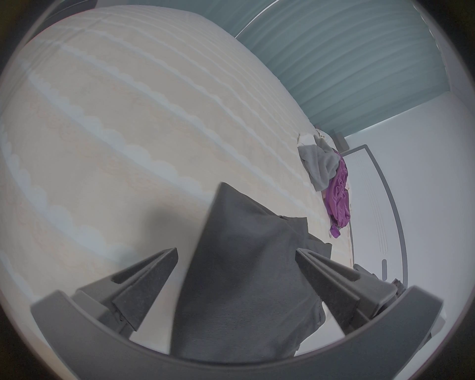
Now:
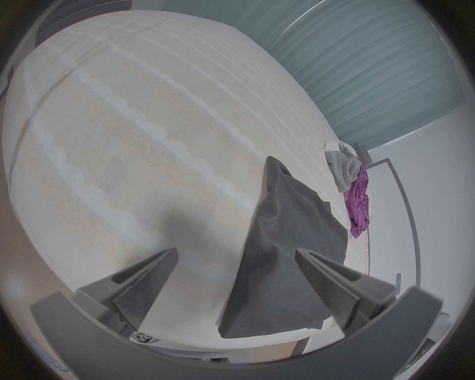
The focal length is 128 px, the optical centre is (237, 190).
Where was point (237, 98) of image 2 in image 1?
[163, 98]
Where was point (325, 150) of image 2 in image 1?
[298, 145]
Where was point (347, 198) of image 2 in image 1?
[325, 195]
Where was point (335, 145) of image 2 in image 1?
[310, 138]
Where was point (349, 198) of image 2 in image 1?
[328, 196]
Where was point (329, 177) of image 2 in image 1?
[303, 178]
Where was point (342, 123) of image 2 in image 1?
[317, 111]
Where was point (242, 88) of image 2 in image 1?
[177, 82]
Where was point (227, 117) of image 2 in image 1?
[136, 135]
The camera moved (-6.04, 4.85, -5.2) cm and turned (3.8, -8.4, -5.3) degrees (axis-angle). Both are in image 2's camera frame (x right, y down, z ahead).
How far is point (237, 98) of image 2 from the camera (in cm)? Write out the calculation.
Same point in image 1: (163, 98)
Lens distortion: too large to triangulate
Depth by eye ≈ 19.1 cm
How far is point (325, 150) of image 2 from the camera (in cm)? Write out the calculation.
Same point in image 1: (298, 145)
Lens distortion: too large to triangulate
Depth by eye ≈ 41.8 cm
